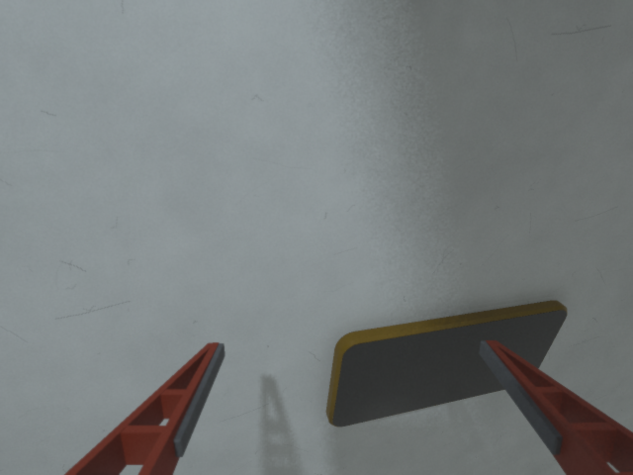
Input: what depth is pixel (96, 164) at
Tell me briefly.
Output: Along the camera's viewing axis, pixel (96, 164) is 0.118 m out.
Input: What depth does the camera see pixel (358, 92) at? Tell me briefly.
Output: In this image, the depth of pixel (358, 92) is roughly 0.130 m.
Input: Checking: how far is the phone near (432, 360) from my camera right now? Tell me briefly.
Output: From where the picture was taken, the phone near (432, 360) is about 0.210 m away.
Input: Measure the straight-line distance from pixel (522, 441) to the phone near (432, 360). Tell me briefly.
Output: Between pixel (522, 441) and the phone near (432, 360), the distance is 0.192 m.
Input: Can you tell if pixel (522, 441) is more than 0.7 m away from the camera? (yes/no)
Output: no
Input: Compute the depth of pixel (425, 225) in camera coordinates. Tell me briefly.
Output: The estimated depth of pixel (425, 225) from the camera is 0.169 m.
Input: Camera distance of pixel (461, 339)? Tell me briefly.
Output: Seen from the camera, pixel (461, 339) lies at a depth of 0.207 m.
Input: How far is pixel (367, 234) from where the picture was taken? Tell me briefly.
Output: Pixel (367, 234) appears at a camera distance of 0.162 m.
